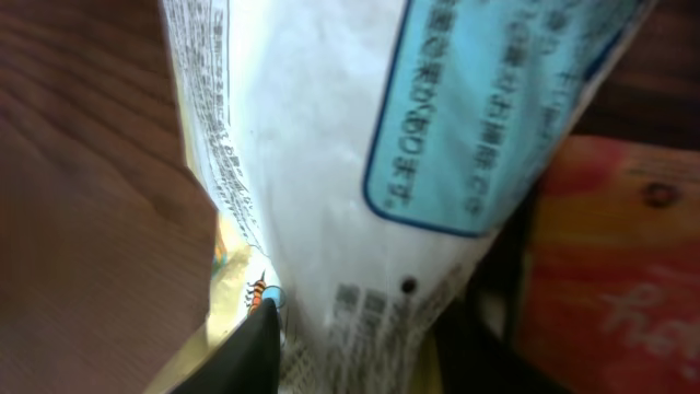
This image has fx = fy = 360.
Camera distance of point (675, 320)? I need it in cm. 6.2 centimetres
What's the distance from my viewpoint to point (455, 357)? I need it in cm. 7.1 centimetres
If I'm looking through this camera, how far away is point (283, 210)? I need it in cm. 6.9 centimetres
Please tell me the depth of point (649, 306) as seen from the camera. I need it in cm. 6.3 centimetres
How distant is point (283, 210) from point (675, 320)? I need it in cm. 7.3 centimetres
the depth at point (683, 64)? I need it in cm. 8.3 centimetres
